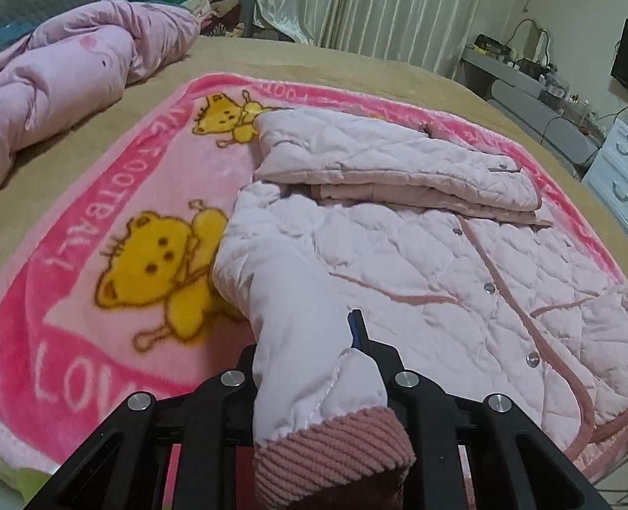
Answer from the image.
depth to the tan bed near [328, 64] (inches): 42.8
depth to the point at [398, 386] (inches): 3.0
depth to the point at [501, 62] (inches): 70.1
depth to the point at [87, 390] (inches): 6.5
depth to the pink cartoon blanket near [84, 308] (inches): 9.0
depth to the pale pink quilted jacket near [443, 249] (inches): 12.9
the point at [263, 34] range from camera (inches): 77.7
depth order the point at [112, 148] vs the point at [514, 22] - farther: point at [514, 22]
